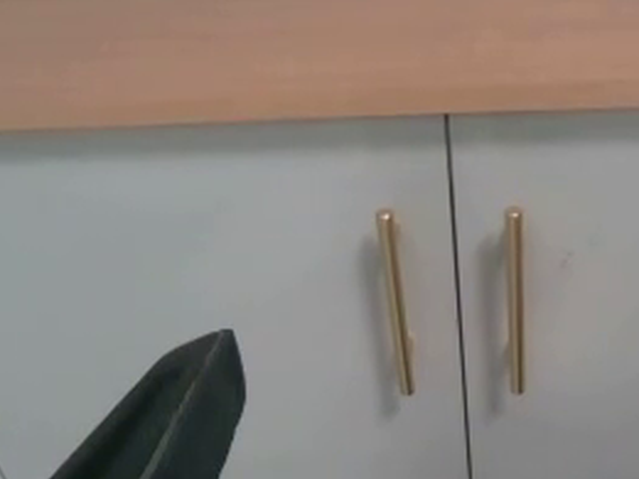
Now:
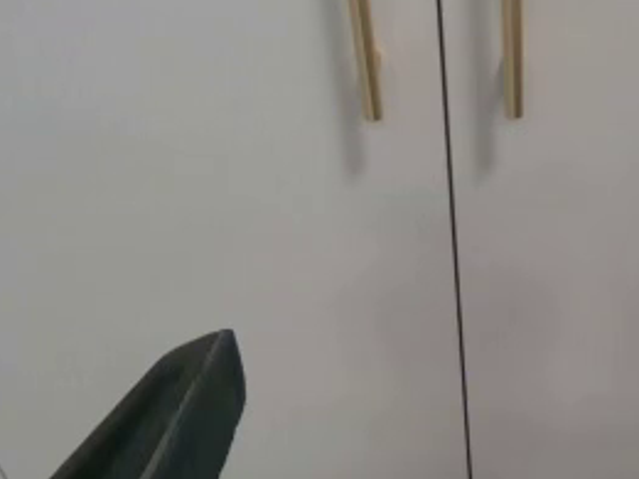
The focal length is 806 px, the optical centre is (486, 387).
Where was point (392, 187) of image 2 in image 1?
[418, 425]
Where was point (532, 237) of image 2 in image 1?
[531, 455]
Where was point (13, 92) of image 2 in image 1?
[121, 366]
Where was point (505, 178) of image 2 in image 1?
[509, 418]
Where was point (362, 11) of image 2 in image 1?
[400, 331]
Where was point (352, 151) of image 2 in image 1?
[387, 403]
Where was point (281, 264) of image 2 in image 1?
[327, 474]
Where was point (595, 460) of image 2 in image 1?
out of view
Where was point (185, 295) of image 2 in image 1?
out of view
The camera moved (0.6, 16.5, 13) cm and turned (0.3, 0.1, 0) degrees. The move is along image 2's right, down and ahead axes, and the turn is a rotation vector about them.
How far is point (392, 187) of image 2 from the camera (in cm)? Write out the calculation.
Same point in image 1: (418, 425)
Lens distortion: small
Corrected for the turn = (418, 425) rotated by (-0.3, -0.1, 0) degrees = (417, 429)
Parallax in y = 429 - 187 = 242 px
Pixels from centre = 429 - 387 = 42 px
Depth = (focal length * move down - pixels from centre * move ahead) / parallax = (806 * 16.5 - 42 * 13) / 242 = (13299 - 546) / 242 = 12753 / 242 = 52.7 cm
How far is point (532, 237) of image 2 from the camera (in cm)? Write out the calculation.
Same point in image 1: (531, 455)
Lens distortion: small
Corrected for the turn = (531, 455) rotated by (-0.3, -0.1, 0) degrees = (530, 459)
Parallax in y = 459 - 237 = 222 px
Pixels from centre = 459 - 387 = 72 px
Depth = (focal length * move down - pixels from centre * move ahead) / parallax = (806 * 16.5 - 72 * 13) / 222 = (13299 - 936) / 222 = 12363 / 222 = 55.7 cm
